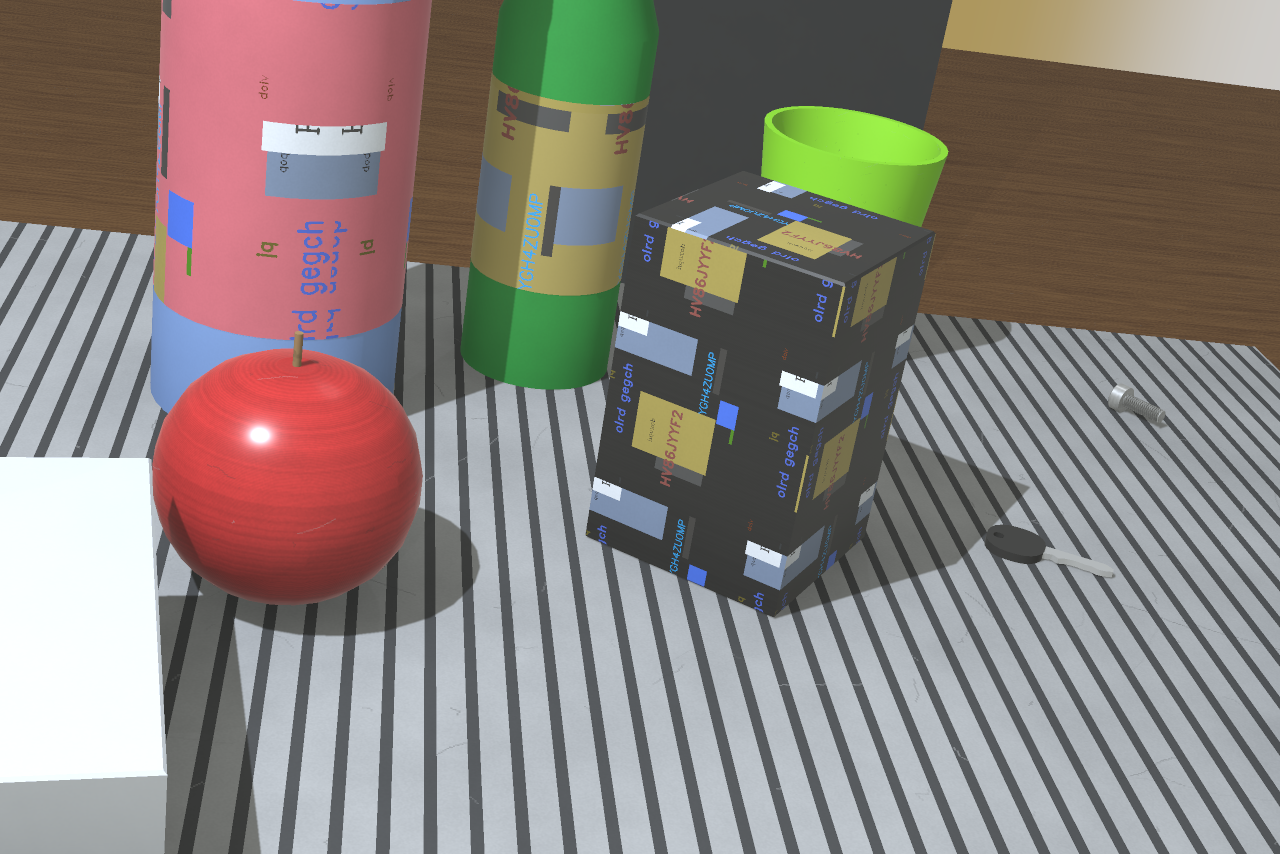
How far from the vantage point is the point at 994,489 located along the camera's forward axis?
2.170 ft

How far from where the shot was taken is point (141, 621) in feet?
1.330

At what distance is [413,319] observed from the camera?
724 mm

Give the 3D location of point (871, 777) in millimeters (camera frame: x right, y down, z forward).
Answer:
(64, 97, 485)

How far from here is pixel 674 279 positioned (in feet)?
1.746

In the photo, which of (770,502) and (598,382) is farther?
(598,382)

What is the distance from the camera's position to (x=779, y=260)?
1.683 ft

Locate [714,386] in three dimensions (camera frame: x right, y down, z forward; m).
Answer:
(0.023, -0.012, 0.537)

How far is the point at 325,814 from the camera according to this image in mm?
436

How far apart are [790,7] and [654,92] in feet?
0.788

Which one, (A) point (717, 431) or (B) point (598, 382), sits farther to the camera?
(B) point (598, 382)

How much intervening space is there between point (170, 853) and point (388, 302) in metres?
0.246

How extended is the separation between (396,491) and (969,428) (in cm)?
29.5

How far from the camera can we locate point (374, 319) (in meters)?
0.608

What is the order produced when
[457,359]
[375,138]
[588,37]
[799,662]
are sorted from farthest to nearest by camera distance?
[457,359] → [588,37] → [375,138] → [799,662]

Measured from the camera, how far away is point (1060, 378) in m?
0.773

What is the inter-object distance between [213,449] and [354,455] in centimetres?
3.8
